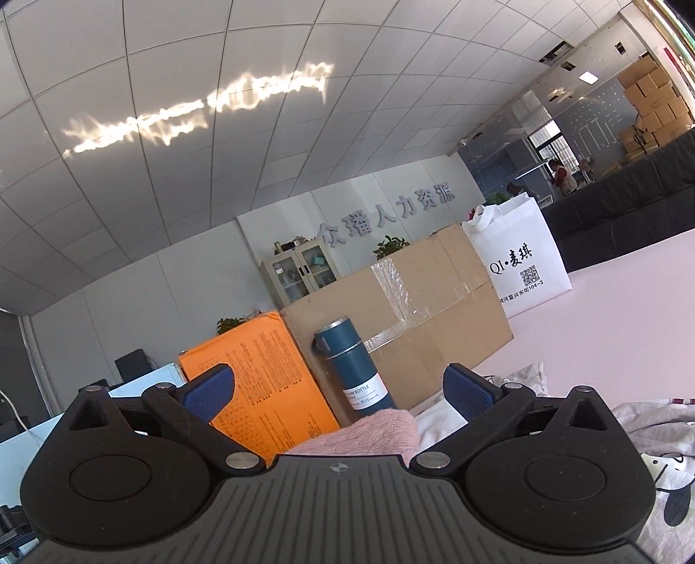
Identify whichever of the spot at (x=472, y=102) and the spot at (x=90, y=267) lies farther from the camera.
spot at (x=472, y=102)
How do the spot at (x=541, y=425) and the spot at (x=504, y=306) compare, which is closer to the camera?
spot at (x=541, y=425)
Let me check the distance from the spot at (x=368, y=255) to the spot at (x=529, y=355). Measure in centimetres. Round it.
425
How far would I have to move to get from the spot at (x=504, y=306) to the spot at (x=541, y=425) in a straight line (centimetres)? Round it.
76
